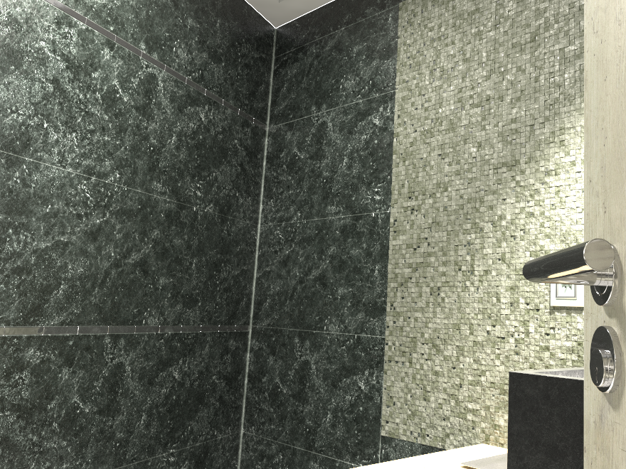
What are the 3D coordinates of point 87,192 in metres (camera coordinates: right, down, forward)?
(-0.82, -0.16, 2.44)

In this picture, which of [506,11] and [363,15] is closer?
[506,11]

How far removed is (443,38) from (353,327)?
1.34 metres

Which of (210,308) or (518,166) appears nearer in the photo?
(518,166)

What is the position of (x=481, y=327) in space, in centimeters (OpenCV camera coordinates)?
(62, 35, 226)

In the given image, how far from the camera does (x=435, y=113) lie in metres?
2.58

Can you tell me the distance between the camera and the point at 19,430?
87.1 inches

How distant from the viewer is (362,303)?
2.80m

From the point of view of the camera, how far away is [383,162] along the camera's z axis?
2.81m

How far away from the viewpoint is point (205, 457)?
3.13 meters

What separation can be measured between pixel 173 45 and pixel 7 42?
0.84m

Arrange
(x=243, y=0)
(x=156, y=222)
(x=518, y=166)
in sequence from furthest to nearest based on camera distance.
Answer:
(x=243, y=0), (x=156, y=222), (x=518, y=166)

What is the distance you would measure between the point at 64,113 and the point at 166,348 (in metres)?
1.09

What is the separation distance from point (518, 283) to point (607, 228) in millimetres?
1643

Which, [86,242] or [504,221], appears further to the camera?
[86,242]

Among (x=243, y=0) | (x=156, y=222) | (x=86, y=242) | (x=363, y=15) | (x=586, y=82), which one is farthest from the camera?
(x=243, y=0)

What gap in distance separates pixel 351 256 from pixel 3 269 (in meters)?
1.37

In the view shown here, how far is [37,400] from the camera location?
2.27 meters

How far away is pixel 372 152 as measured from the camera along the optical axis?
9.43 ft

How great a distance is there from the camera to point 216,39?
10.4 ft

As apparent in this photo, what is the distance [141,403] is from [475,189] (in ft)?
5.35

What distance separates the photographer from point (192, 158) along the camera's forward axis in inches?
118

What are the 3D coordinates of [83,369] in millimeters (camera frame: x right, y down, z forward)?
(-827, 494, 2444)
